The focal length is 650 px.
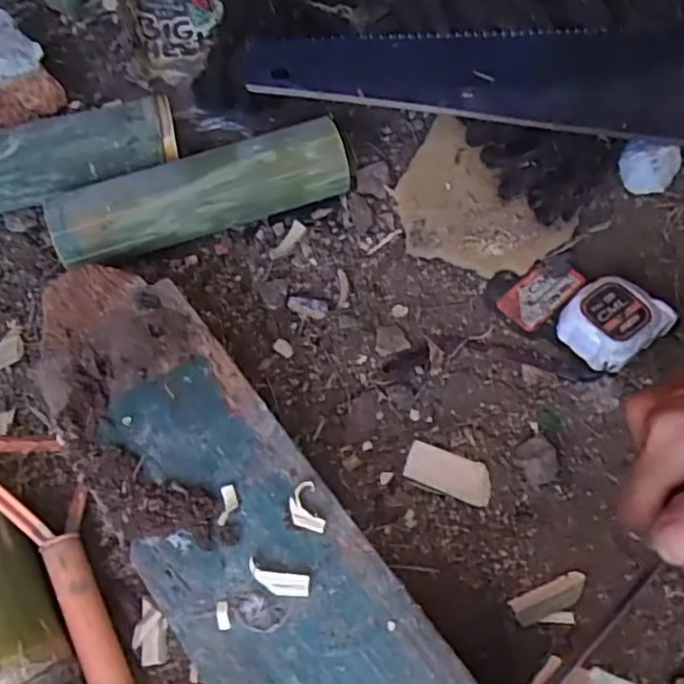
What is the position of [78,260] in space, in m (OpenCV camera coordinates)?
(-0.195, -0.060, 0.480)

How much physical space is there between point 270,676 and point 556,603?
0.573 feet

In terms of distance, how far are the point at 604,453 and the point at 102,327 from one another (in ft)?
1.140

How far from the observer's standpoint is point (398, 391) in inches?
17.87

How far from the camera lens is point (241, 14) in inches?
22.51

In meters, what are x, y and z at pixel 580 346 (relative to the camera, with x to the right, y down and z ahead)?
(0.169, 0.004, 0.459)

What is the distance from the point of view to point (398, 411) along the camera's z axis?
0.454m

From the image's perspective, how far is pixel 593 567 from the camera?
40.2cm

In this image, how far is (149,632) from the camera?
1.242ft

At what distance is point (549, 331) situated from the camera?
19.10 inches

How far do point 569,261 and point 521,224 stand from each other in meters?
0.049

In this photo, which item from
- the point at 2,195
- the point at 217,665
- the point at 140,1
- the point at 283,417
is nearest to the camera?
the point at 217,665

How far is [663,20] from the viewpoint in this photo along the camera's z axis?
0.587 metres

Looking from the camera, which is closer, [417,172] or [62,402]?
[62,402]

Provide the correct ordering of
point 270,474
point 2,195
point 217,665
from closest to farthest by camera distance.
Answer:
point 217,665
point 270,474
point 2,195

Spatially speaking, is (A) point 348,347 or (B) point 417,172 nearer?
(A) point 348,347

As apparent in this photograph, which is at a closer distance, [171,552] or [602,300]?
[171,552]

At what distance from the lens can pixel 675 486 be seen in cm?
28.7

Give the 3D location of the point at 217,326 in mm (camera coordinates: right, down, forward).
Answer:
(-94, -12, 489)

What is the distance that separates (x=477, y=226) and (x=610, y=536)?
0.820 ft

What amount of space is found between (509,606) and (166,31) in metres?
0.558

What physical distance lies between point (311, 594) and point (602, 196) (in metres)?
0.394

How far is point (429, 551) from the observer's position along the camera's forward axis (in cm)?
41.1
